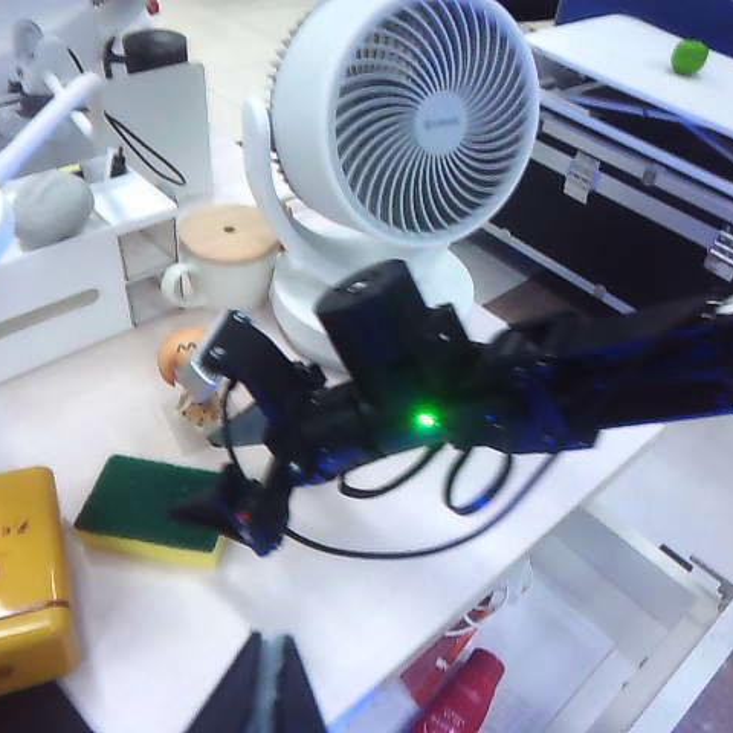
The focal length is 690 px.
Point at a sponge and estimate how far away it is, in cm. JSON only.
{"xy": [122, 518], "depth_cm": 50.6}
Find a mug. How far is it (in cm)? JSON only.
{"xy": [228, 245], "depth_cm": 68.4}
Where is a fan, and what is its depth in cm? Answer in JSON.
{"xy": [402, 118], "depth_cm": 52.3}
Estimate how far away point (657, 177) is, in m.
1.69
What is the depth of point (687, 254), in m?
1.70
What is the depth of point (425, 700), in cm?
60.8
